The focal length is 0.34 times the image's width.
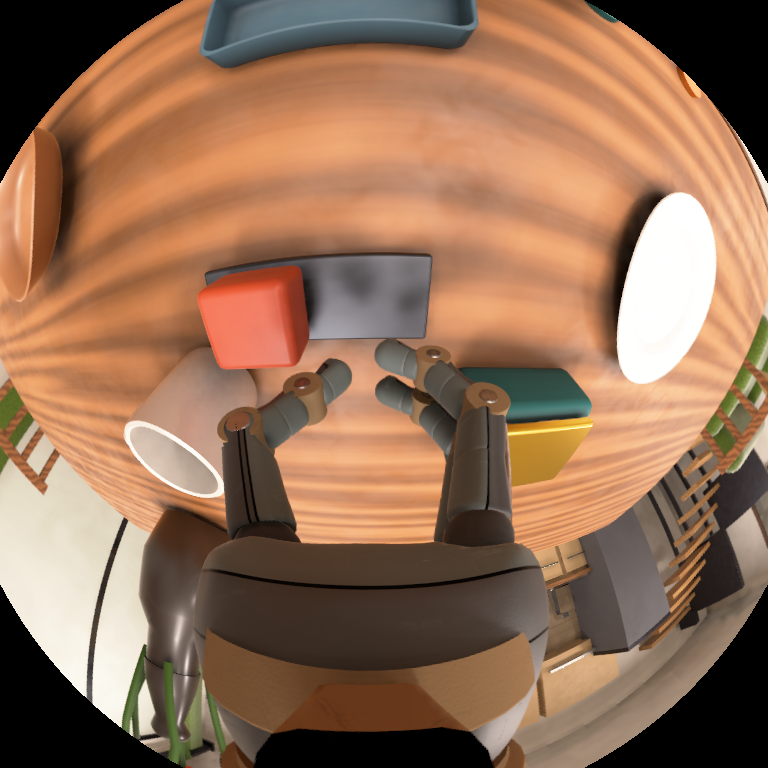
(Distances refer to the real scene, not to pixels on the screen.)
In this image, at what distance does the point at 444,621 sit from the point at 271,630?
2.4 centimetres

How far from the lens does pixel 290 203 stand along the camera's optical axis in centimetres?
10.5

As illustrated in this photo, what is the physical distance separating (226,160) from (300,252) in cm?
7.3

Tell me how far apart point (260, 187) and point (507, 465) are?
0.16m

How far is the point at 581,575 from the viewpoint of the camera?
161.0 centimetres

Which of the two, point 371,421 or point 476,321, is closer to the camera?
point 476,321

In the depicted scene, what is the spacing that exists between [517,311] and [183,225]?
21.3cm

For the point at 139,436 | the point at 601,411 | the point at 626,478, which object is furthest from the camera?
the point at 626,478

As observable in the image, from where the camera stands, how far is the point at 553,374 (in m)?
0.16

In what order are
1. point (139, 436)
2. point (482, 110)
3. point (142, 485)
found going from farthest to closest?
1. point (142, 485)
2. point (139, 436)
3. point (482, 110)

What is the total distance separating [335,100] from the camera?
71 millimetres

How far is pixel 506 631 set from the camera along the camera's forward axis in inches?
0.91

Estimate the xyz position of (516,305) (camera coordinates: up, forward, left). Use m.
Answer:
(0.049, 0.144, -0.083)

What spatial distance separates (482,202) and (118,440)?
47.8 centimetres

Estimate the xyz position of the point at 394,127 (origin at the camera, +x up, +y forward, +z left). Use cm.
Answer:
(12.4, 8.2, -0.5)

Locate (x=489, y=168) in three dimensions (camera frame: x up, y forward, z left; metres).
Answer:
(0.111, 0.094, -0.054)

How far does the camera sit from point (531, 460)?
14.4 centimetres

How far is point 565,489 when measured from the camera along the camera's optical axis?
12.53 inches

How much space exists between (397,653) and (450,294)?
5.96 inches

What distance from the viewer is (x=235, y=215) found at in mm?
105

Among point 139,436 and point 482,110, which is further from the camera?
point 139,436

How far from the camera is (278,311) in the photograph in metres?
0.10
